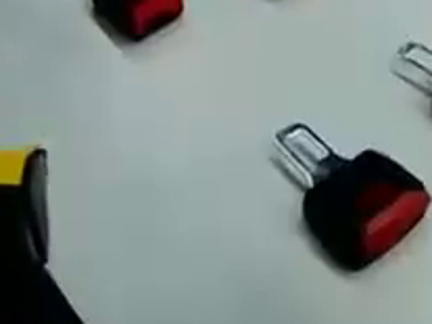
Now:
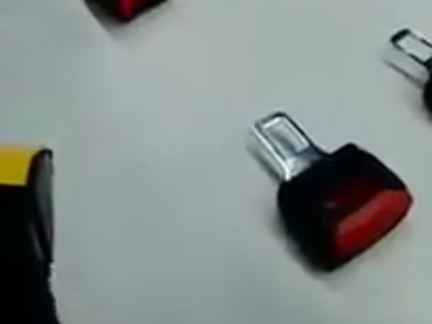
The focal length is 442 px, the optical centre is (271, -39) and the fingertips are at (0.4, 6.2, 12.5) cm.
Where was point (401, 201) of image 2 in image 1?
[421, 202]
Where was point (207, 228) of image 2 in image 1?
[234, 236]
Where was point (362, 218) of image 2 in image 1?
[387, 218]
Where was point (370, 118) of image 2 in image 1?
[381, 125]
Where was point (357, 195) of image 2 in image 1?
[381, 197]
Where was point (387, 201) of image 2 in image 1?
[408, 202]
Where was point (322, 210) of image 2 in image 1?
[349, 213]
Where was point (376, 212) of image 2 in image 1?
[400, 212]
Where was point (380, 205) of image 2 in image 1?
[403, 206]
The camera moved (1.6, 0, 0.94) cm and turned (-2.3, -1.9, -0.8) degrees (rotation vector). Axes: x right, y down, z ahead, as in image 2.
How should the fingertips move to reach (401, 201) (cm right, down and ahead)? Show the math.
Same point in image 1: (421, 202)
Lens distortion: too large to triangulate
Estimated depth ≈ 17.0 cm
Right of the camera ≈ 5.8 cm
Down from the camera ≈ 10.7 cm
From the fingertips = (right, down, depth) - fingertips = (5.8, 10.7, 17.0) - (0.4, 6.2, 12.5) = (5.4, 4.5, 4.5) cm
Would the fingertips close on that exact spot? no
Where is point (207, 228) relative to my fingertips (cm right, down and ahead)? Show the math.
Same point in image 1: (234, 236)
Lens distortion: significant, but it mostly cancels in the depth
Without the rotation = (234, 236) rotated by (2.3, 1.9, 0.8) degrees = (246, 211)
Parallax in x = 246 - 207 = 39 px
Pixels from centre = 246 - 271 = -25 px
Depth = (focal length · move right - pixels from centre · move ahead) / parallax = (442 · 1.6 - (-25) · 0.94) / 39 = (707.2 - (-23.5)) / 39 = 730.7 / 39 = 18.7 cm
Right of the camera ≈ -3.1 cm
Down from the camera ≈ 13.2 cm
From the fingertips = (right, down, depth) - fingertips = (-3.1, 13.2, 18.7) - (0.4, 6.2, 12.5) = (-3.5, 7.0, 6.2) cm
Would the fingertips close on that exact spot? no
